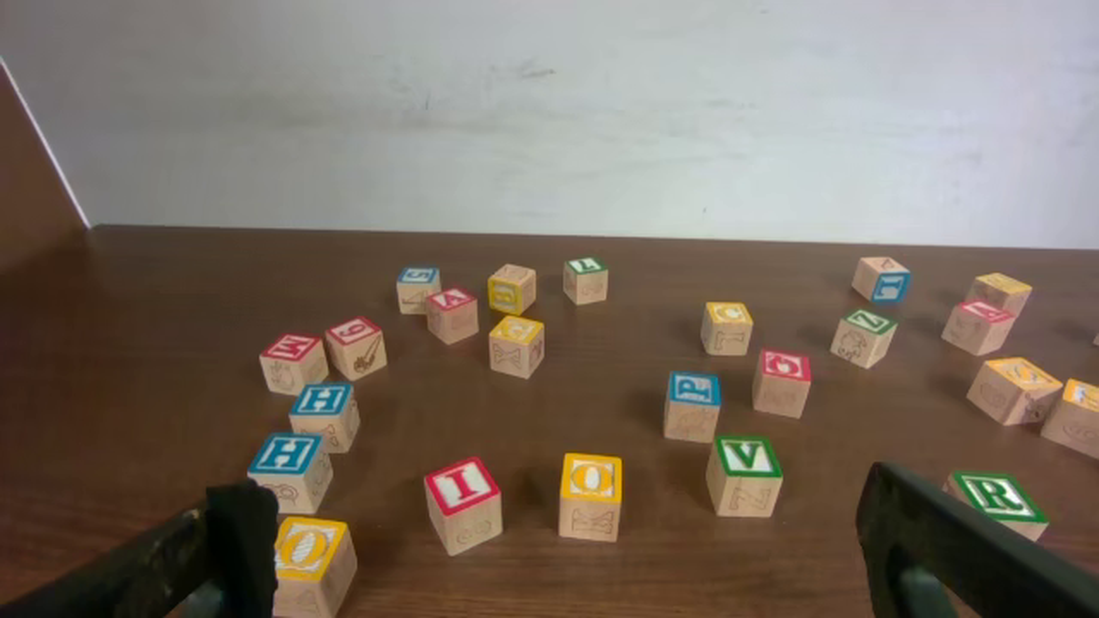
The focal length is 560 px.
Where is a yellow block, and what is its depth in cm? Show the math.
Pixel: (593, 471)
Edge pixels: (562, 475), (620, 480)
Size in pixels = √((620 − 562)² + (480 − 475)²) = 58 px
Real size ≈ 3.0 cm
Depth = focal length × real size ÷ size in pixels = 560 × 3.0 ÷ 58 = 29.0 cm
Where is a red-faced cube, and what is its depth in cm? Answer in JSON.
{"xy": [292, 361], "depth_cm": 38.2}
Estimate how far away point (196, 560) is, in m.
0.07
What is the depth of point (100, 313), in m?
0.49
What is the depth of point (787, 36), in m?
0.53
